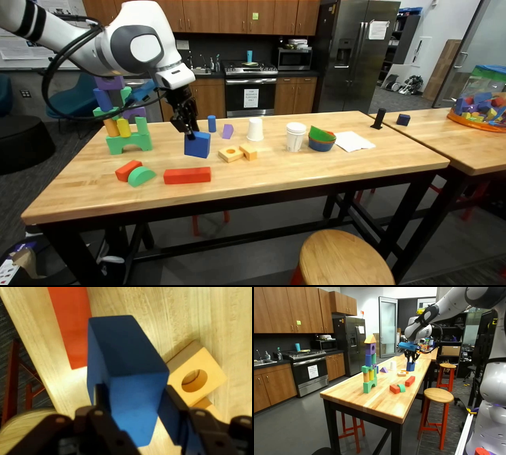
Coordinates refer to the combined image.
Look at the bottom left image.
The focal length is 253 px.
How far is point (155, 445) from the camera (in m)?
0.440
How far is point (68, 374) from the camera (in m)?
0.343
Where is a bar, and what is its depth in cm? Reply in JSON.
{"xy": [70, 308], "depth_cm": 25.7}
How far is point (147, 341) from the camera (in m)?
0.171
